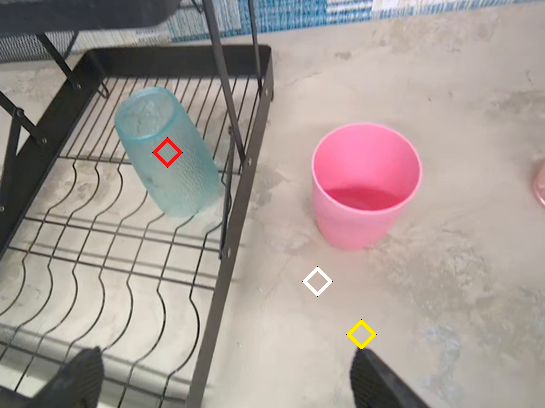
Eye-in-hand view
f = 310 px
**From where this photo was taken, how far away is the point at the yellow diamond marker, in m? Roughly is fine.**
0.29 m

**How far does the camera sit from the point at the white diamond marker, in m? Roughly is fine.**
0.32 m

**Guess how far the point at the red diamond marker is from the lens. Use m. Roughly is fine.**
0.25 m

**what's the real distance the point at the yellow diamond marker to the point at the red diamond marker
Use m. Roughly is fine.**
0.23 m

